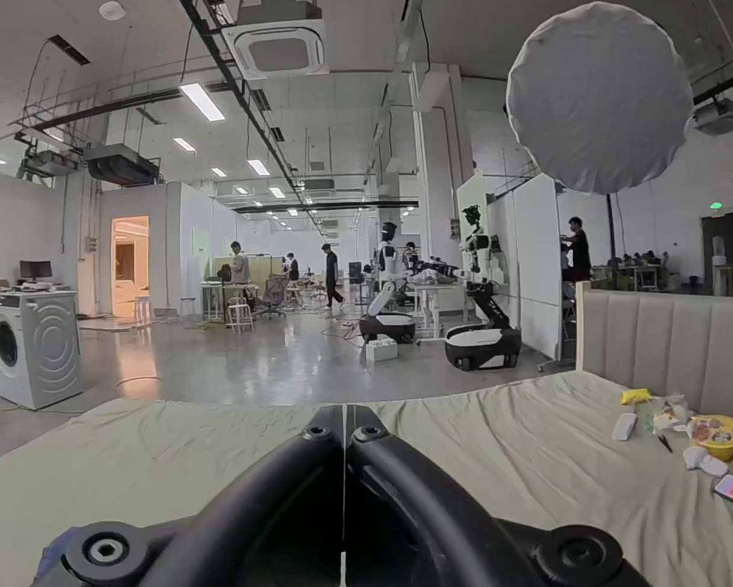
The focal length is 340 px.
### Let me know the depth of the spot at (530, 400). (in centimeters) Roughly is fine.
112 centimeters.

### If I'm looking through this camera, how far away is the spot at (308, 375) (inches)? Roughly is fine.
128 inches.

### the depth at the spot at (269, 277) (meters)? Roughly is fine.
6.68 meters.

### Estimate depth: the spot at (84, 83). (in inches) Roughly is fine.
182 inches.

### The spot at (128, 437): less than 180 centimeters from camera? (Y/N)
Y.

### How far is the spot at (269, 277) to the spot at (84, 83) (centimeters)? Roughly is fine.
599 centimeters.

